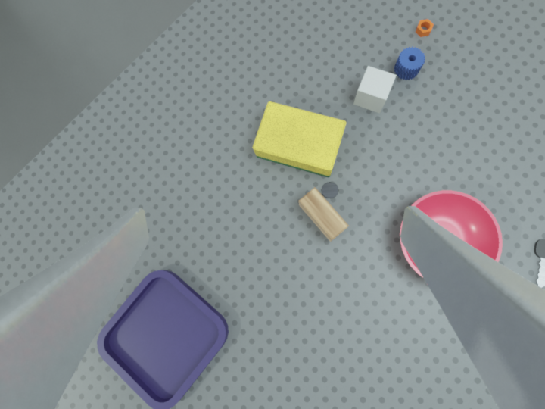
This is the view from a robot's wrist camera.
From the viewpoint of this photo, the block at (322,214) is 14 inches away.
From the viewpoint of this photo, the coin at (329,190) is 15 inches away.
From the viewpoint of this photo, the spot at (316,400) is 13 inches away.
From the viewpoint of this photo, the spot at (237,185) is 15 inches away.
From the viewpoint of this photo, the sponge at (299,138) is 14 inches away.
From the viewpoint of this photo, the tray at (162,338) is 14 inches away.
